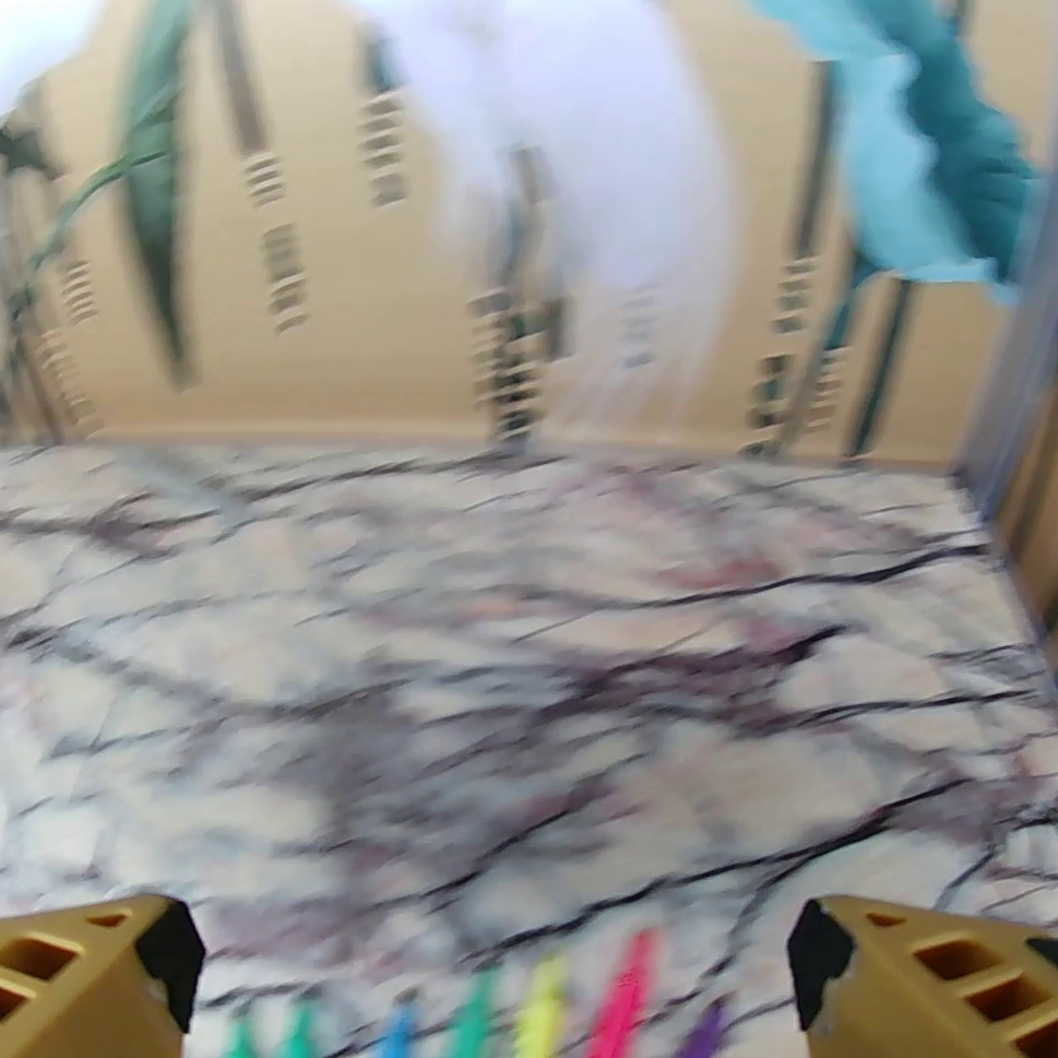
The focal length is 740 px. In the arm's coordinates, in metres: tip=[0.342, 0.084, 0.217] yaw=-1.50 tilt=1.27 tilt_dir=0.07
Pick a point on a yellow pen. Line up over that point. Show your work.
Yellow pen: pixel (538, 1021)
Spot straight below the gripper: (510, 1041)
Gap right in the picture ≈ 0.011 m
Gap up in the picture ≈ 0.008 m
Picture right, in the arm's axes = (cos(yaw), sin(yaw)) = (cos(-1.50), sin(-1.50)) = (0.071, -0.997)
Picture up, in the arm's axes = (-sin(yaw), cos(yaw)) = (0.997, 0.071)
Move = gap right × picture right + gap up × picture up = 0.011 × (0.071, -0.997) + 0.008 × (0.997, 0.071) = (0.009, -0.010) m
Target = tip + move = (0.342, 0.084) + (0.009, -0.010) = (0.351, 0.074) m
Distance to move = √(0.009² + (-0.010)²) = 0.013 m
Lined up already (within 0.02 m)? 0.013 < 0.02, so yes
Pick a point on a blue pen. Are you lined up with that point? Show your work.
Blue pen: pixel (392, 1056)
Spot straight below the gripper: (510, 1041)
Gap right in the picture ≈ -0.047 m
Gap up in the picture ≈ -0.009 m
Picture right, in the arm's axes = (cos(yaw), sin(yaw)) = (cos(-1.50), sin(-1.50)) = (0.071, -0.997)
Picture up, in the arm's axes = (-sin(yaw), cos(yaw)) = (0.997, 0.071)
Move = gap right × picture right + gap up × picture up = -0.047 × (0.071, -0.997) + (-0.009) × (0.997, 0.071) = (-0.012, 0.046) m
Target = tip + move = (0.342, 0.084) + (-0.012, 0.046) = (0.330, 0.130) m
Distance to move = √((-0.012)² + 0.046²) = 0.048 m
Lined up (within 0.02 m)? 0.048 ≥ 0.02, so no
